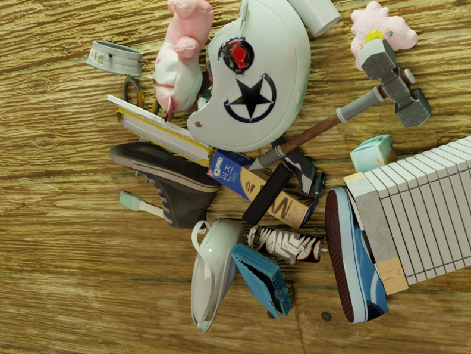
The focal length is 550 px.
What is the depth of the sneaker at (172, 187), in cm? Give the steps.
Opposite edges: (119, 144), (192, 228)
Actual size parallel to the image plane ~ 22.0 cm
Size in pixels = sqrt((192 - 119)**2 + (228 - 144)**2) = 111 px
Distance from the camera = focal length * actual size / size in pixels = 550 * 22.0 / 111 = 109.0 cm
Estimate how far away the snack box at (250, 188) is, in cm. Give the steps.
Opposite edges: (213, 156), (310, 217)
Actual size parallel to the image plane ~ 21.0 cm
Size in pixels = sqrt((310 - 213)**2 + (217 - 156)**2) = 115 px
Distance from the camera = focal length * actual size / size in pixels = 550 * 21.0 / 115 = 100.4 cm
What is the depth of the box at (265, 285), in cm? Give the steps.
Opposite edges: (237, 243), (280, 319)
Actual size parallel to the image plane ~ 15.9 cm
Size in pixels = sqrt((280 - 237)**2 + (319 - 243)**2) = 87 px
Distance from the camera = focal length * actual size / size in pixels = 550 * 15.9 / 87 = 100.5 cm
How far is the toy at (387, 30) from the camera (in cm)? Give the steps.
Opposite edges: (356, 64), (418, 36)
Actual size parallel to the image plane ~ 10.4 cm
Size in pixels = sqrt((418 - 356)**2 + (64 - 36)**2) = 68 px
Distance from the camera = focal length * actual size / size in pixels = 550 * 10.4 / 68 = 84.1 cm
